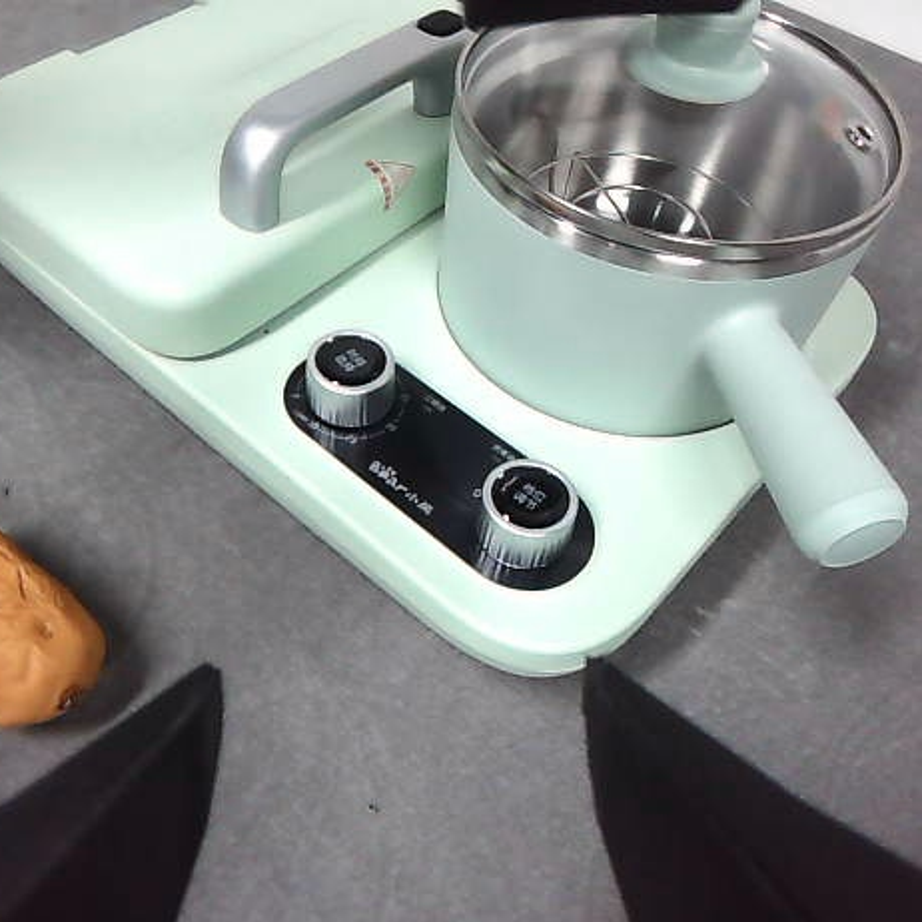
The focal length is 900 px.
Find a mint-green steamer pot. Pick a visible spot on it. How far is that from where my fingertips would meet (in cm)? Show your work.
Where the fingertips would meet: at (408, 691), depth ≈ 12.3 cm
Mint-green steamer pot: at (609, 274), depth ≈ 28.9 cm
Ahead = object depth - fingertip depth = 28.9 - 12.3 = 16.6 cm
Right of the fingertips ≈ 6.6 cm
Down from the fingertips ≈ -9.4 cm
Total distance = √(ahead² + right² + down²) = √(16.6² + 6.6² + (-9.4)²) = 20.2 cm
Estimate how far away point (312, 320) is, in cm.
37.1
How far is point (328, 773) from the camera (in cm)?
31.6
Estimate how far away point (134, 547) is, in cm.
36.6
